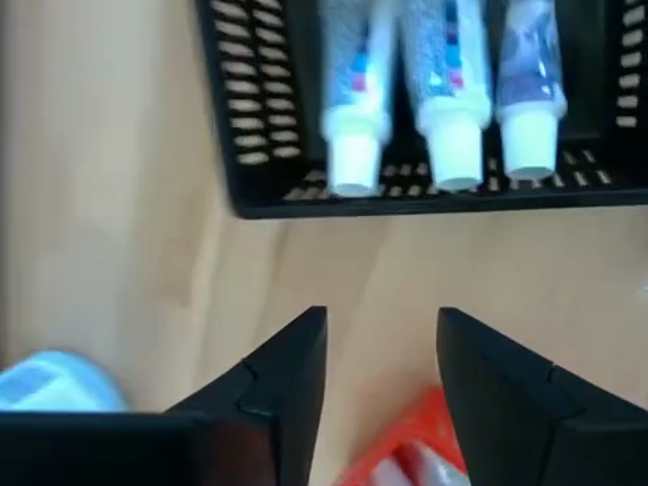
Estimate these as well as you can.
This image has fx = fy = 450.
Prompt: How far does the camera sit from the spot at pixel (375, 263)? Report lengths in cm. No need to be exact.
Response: ~22 centimetres

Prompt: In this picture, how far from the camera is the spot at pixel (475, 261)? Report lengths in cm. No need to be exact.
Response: ~20 centimetres

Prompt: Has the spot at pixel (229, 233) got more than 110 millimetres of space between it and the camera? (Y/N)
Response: Y

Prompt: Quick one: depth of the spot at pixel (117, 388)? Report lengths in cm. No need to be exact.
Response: ~31 centimetres

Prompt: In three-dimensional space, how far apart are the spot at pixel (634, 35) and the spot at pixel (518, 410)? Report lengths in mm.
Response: ~145 millimetres

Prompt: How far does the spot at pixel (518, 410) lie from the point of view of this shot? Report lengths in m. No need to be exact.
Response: ~0.07 metres

